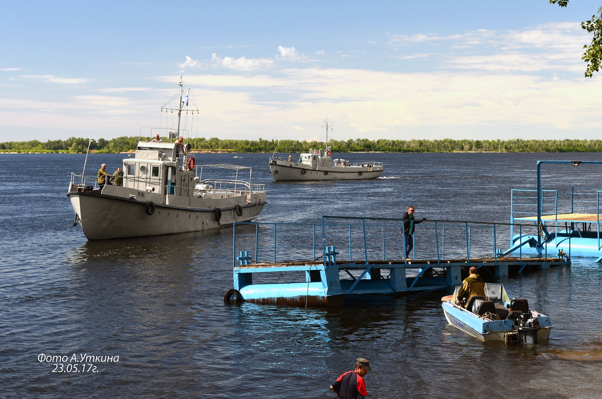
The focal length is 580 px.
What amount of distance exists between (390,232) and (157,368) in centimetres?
2387

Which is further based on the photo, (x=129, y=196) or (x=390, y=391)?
(x=129, y=196)

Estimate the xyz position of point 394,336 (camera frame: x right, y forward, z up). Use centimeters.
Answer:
(250, 1540, -365)

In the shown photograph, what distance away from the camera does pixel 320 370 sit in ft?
42.3

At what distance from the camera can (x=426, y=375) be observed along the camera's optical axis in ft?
41.2

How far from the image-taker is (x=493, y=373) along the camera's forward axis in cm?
1258

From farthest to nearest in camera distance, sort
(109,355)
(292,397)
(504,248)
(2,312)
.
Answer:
(504,248), (2,312), (109,355), (292,397)

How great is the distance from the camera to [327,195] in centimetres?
6200

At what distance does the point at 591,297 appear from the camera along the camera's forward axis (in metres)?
19.4

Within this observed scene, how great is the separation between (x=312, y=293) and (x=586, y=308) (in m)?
8.55

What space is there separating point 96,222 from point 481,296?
20.8 m

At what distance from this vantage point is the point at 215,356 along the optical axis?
13812 millimetres

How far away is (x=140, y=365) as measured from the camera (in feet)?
43.5

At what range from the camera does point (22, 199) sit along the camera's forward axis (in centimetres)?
5609

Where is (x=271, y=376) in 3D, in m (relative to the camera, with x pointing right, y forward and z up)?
(-0.64, 12.59, -3.86)

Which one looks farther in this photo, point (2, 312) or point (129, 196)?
point (129, 196)

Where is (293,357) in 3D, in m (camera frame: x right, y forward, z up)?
(-0.17, 13.71, -3.76)

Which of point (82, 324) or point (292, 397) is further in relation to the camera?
point (82, 324)

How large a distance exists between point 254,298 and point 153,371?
6045 mm

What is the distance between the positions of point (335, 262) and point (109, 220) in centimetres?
1616

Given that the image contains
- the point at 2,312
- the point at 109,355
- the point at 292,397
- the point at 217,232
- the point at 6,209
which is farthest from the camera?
the point at 6,209

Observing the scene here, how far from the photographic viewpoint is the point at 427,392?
11.6 meters

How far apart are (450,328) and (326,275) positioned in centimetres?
393
